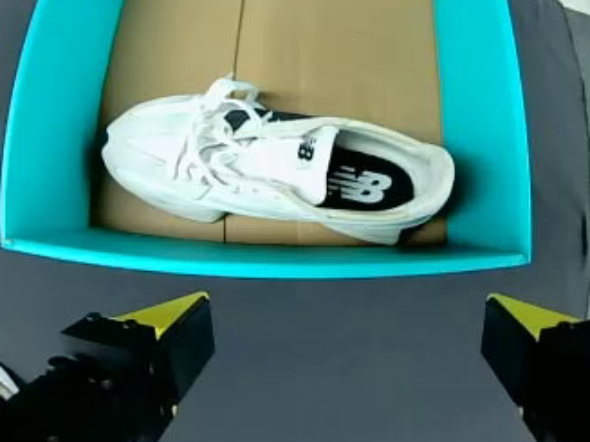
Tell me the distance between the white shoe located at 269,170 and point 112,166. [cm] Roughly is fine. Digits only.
15
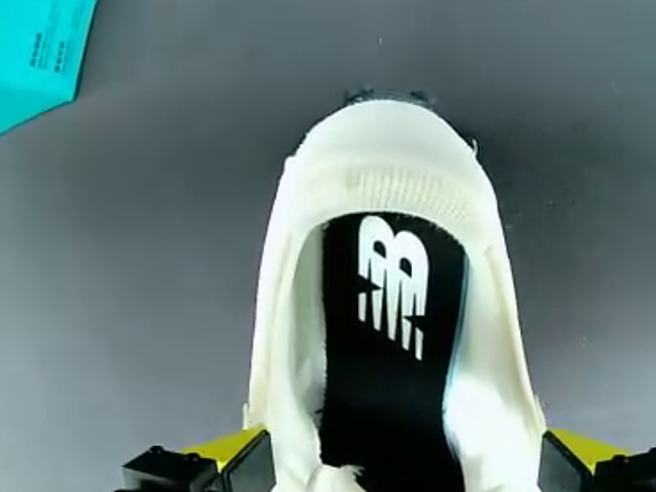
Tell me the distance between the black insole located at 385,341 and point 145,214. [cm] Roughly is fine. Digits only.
15
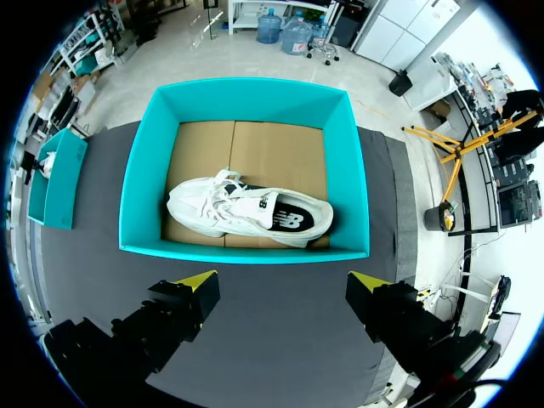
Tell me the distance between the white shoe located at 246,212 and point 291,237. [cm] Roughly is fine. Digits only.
7
